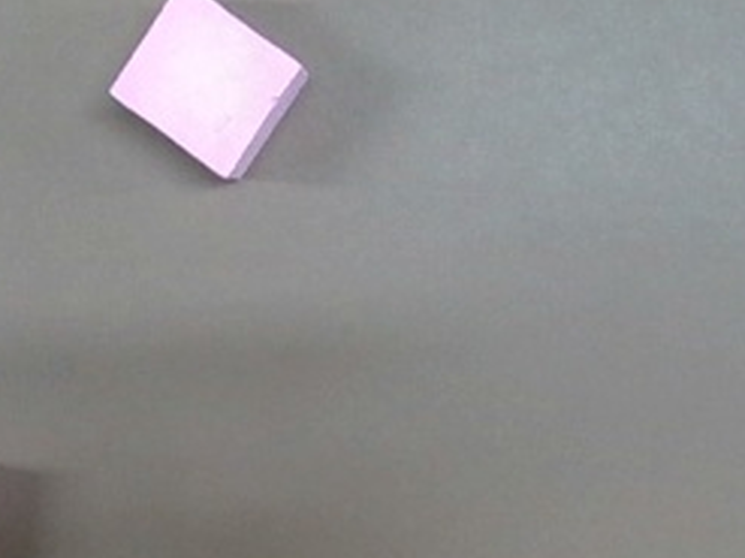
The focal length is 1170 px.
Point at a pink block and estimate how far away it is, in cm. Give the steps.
Location: (206, 76)
Endpoints: (146, 35), (272, 128)
Size in pixels = sqrt((272 - 146)^2 + (128 - 35)^2) = 157 px
Physical size ≈ 6.9 cm
Depth = focal length * physical size / size in pixels = 1170 * 6.9 / 157 = 51.4 cm
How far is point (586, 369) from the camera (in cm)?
58.9
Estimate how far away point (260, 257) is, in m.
0.581
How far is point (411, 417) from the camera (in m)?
0.596
